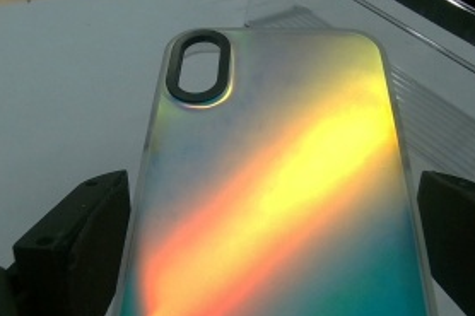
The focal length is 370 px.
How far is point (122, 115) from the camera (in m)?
0.25
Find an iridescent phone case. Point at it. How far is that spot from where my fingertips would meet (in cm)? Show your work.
Where the fingertips would meet: at (267, 194), depth ≈ 11.2 cm
Iridescent phone case: at (274, 231), depth ≈ 8.1 cm
Ahead = object depth - fingertip depth = 8.1 - 11.2 = -3.1 cm
Right of the fingertips ≈ -0.1 cm
Down from the fingertips ≈ 0.8 cm
Distance = √(ahead² + right² + down²) = √((-3.1)² + (-0.1)² + 0.8²) = 3.2 cm
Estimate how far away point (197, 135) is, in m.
0.09
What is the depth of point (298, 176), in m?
0.09
